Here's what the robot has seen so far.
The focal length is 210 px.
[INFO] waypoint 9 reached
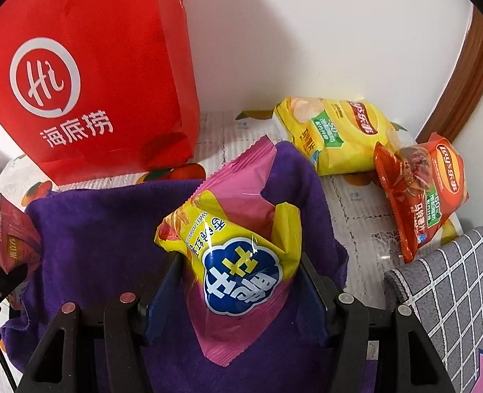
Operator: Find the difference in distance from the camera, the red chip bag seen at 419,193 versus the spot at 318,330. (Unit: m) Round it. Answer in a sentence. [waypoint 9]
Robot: The distance from the camera to the red chip bag seen at 419,193 minus the distance to the spot at 318,330 comes out to 0.10 m.
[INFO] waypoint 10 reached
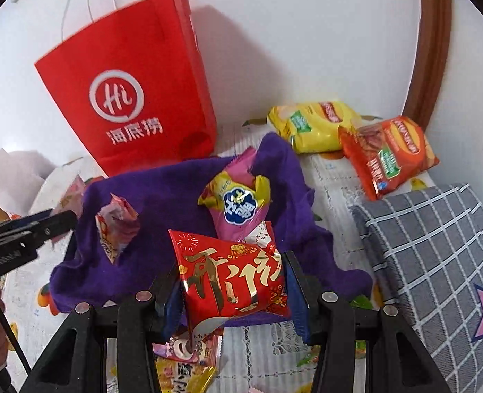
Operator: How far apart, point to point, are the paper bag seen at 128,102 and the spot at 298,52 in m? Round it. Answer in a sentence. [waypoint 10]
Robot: The distance from the paper bag seen at 128,102 to the spot at 298,52 is 0.30 m.
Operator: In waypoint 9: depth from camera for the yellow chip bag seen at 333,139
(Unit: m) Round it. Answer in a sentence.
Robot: Along the camera's viewing axis, the yellow chip bag seen at 333,139 is 0.20 m out.
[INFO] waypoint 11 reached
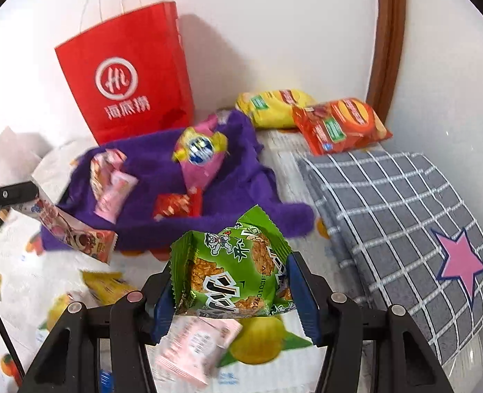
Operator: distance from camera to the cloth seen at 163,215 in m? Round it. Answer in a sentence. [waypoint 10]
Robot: The range from the camera to the cloth seen at 163,215 is 0.28 m.
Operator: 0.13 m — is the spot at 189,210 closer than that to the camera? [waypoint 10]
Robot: nope
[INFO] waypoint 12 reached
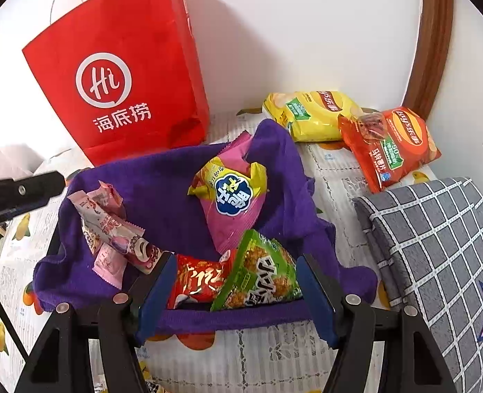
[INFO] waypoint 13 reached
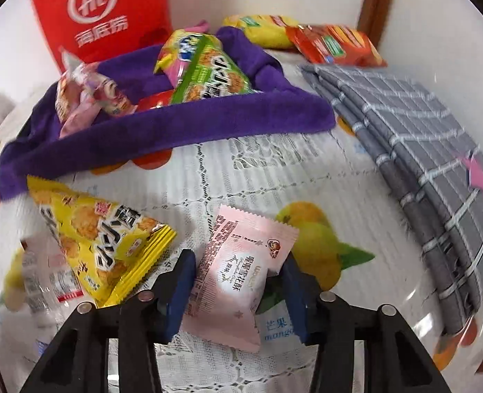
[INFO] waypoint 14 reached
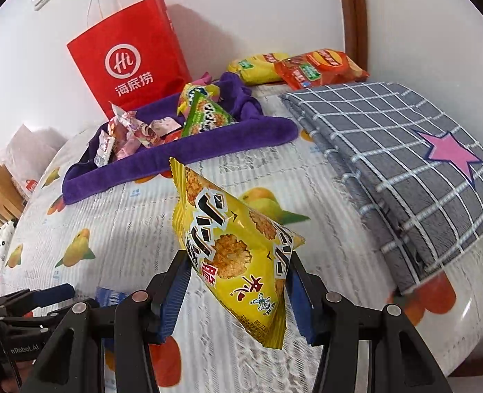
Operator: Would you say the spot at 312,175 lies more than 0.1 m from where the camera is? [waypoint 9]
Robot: yep
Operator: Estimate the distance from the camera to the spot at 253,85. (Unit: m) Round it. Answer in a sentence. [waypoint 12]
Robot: The z-distance from the camera to the spot at 253,85 is 0.36 m.
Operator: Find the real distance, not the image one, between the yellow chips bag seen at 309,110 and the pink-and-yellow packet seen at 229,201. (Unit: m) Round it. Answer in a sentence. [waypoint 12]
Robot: A string stretched from the yellow chips bag seen at 309,110 to the pink-and-yellow packet seen at 229,201 would measure 0.20 m.
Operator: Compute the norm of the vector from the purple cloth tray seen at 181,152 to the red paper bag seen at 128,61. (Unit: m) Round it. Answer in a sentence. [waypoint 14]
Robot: The distance of the purple cloth tray seen at 181,152 from the red paper bag seen at 128,61 is about 0.29 m.
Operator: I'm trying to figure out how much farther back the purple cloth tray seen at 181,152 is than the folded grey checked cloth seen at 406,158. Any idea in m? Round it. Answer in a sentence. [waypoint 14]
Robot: Along the optical axis, the purple cloth tray seen at 181,152 is offset behind the folded grey checked cloth seen at 406,158 by 0.09 m.
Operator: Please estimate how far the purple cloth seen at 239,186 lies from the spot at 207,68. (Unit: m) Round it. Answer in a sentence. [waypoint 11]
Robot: From the purple cloth seen at 239,186 to the spot at 207,68 it is 0.31 m.
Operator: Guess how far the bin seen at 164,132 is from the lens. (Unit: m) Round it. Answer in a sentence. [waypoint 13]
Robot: Relative to the camera, the bin seen at 164,132 sits at a depth of 0.16 m.
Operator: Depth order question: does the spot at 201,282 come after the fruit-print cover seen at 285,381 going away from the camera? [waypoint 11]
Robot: nope
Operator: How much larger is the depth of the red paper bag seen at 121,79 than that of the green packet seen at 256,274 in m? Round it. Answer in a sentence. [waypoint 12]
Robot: The red paper bag seen at 121,79 sits deeper in the scene than the green packet seen at 256,274, by 0.06 m.
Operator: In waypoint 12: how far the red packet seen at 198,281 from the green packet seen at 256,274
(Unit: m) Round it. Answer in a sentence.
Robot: Measured in 3D, the distance from the red packet seen at 198,281 to the green packet seen at 256,274 is 0.06 m.
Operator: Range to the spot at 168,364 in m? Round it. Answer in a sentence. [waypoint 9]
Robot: In camera coordinates, the spot at 168,364 has a depth of 0.12 m.
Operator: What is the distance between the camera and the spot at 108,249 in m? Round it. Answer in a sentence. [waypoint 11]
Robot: The camera sees the spot at 108,249 at a depth of 0.18 m.
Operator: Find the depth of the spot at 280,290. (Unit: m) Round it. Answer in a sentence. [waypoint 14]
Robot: The estimated depth of the spot at 280,290 from the camera is 0.09 m.
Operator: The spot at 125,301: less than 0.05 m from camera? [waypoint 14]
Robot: nope
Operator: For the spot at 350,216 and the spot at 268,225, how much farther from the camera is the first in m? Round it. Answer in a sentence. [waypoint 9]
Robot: The distance from the camera to the spot at 350,216 exceeds that to the spot at 268,225 by 0.11 m.
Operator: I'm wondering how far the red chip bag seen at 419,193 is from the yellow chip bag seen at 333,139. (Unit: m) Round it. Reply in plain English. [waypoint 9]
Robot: Straight-line distance, the yellow chip bag seen at 333,139 to the red chip bag seen at 419,193: 0.11 m.
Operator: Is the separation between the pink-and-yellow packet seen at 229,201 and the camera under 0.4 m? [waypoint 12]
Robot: yep
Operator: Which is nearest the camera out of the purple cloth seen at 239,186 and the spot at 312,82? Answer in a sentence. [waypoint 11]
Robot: Comparing how far the purple cloth seen at 239,186 and the spot at 312,82 are from the camera, the nearer is the purple cloth seen at 239,186.
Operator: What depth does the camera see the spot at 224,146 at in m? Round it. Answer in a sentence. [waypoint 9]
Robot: From the lens, the spot at 224,146 is about 0.26 m away.
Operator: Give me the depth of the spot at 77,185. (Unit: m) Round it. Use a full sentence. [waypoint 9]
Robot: The distance from the camera to the spot at 77,185 comes out to 0.22 m.
